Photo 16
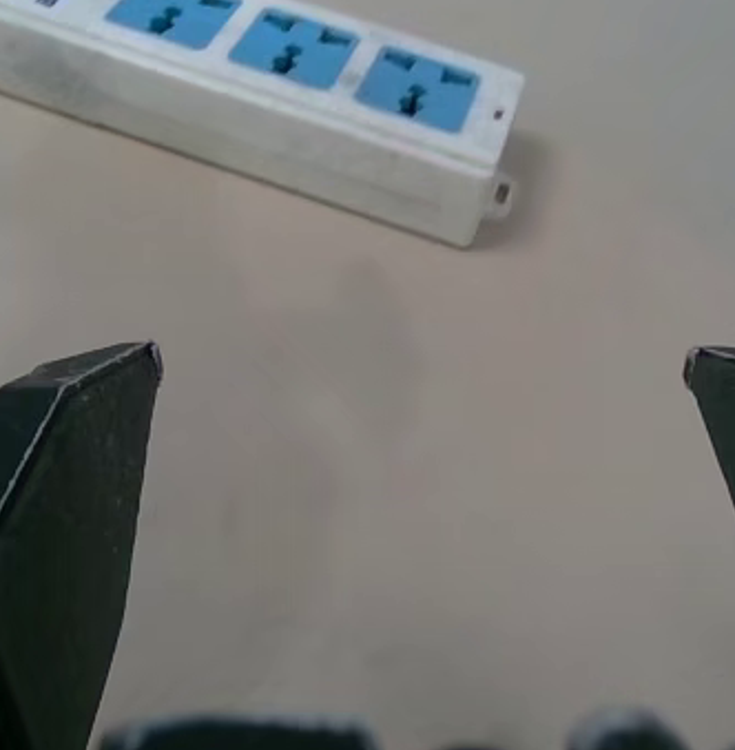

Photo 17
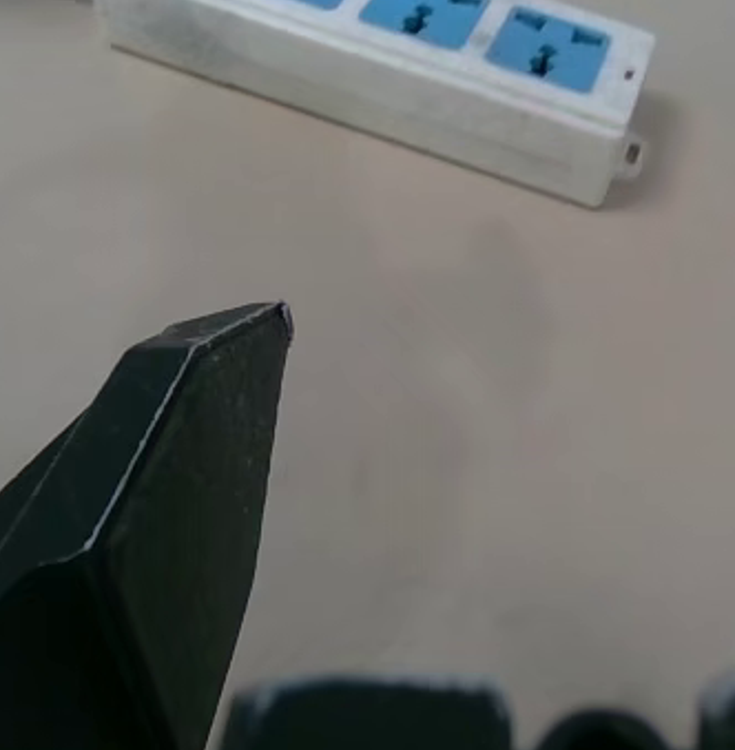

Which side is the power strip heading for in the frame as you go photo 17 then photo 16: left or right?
left
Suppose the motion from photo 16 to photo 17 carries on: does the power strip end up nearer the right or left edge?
right
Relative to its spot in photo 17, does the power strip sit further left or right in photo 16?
left
